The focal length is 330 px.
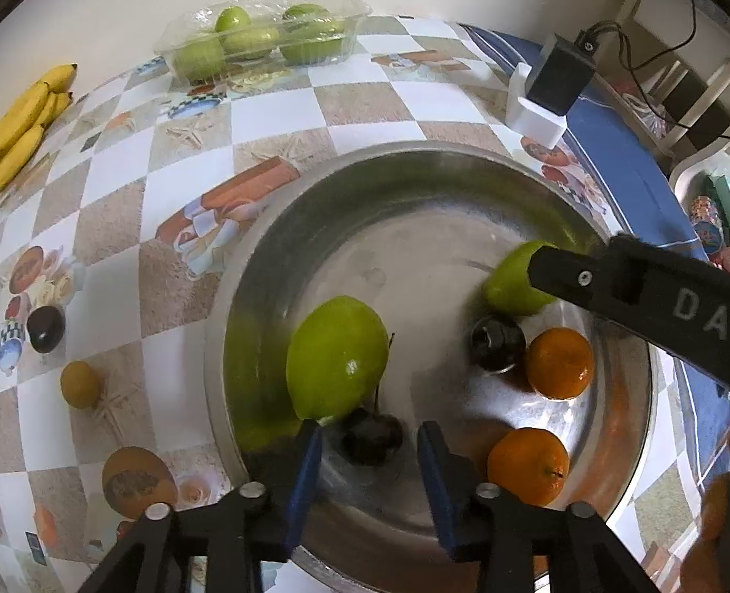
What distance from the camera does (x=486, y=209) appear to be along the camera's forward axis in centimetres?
18.2

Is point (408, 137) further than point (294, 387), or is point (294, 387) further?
point (408, 137)

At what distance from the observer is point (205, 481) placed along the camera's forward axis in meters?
0.121

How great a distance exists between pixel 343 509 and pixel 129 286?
16.7cm

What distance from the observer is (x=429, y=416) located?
142 millimetres

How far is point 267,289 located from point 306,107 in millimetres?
159

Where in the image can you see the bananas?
[13, 136]

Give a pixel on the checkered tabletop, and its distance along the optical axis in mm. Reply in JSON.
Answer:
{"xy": [309, 115], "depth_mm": 210}

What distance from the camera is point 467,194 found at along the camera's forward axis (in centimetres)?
18.0

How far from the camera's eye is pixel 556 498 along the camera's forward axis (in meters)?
0.127

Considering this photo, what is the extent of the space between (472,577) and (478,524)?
0.077 meters

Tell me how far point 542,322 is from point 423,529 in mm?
129

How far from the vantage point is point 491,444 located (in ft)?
0.457

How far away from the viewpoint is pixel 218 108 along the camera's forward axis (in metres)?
0.210

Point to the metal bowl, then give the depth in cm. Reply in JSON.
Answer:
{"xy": [266, 266], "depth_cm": 13.8}

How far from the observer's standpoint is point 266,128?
202 mm

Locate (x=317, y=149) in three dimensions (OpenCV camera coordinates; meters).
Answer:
(-0.031, -0.097, 0.196)

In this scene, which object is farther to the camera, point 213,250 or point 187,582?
point 213,250

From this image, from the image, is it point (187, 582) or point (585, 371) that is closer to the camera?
point (187, 582)

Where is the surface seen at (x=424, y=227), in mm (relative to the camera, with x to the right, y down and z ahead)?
(33, -39, 178)
